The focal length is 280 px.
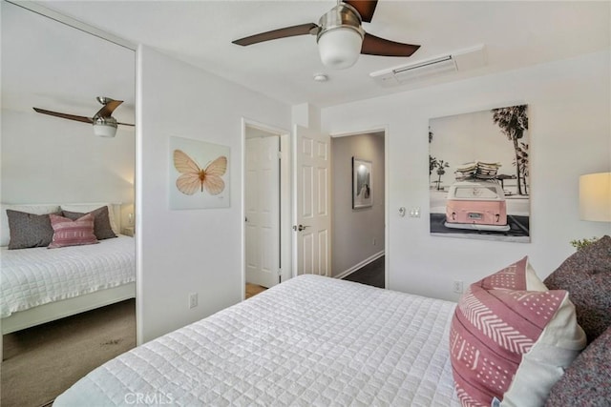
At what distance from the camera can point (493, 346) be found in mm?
773

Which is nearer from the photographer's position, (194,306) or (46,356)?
(46,356)

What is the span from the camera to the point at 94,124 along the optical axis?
1908 mm

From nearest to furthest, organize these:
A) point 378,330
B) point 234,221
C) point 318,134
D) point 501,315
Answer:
point 501,315 < point 378,330 < point 234,221 < point 318,134

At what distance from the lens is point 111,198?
78.8 inches

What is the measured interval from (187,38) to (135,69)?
0.47 m

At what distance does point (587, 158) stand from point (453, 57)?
54.8 inches

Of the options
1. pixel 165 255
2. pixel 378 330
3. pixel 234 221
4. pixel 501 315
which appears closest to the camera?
pixel 501 315

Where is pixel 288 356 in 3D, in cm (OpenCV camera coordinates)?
(-7, 63, 114)

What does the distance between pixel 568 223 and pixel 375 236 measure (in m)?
3.18

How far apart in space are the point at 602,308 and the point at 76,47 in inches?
114

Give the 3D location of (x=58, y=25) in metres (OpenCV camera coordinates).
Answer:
(-1.54, -1.11, 1.73)

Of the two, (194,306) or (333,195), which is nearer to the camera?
(194,306)

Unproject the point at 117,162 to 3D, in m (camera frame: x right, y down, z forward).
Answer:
(-1.36, -0.30, 2.01)

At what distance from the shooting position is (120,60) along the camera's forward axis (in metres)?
2.02

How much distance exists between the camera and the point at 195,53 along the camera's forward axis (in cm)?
225

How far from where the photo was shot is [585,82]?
2320 mm

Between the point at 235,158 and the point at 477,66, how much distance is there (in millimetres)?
2415

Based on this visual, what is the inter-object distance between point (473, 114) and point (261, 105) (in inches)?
86.9

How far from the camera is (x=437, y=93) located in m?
2.95

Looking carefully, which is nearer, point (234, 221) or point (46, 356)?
point (46, 356)

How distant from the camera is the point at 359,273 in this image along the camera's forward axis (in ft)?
14.7

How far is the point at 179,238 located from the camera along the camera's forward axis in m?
2.37
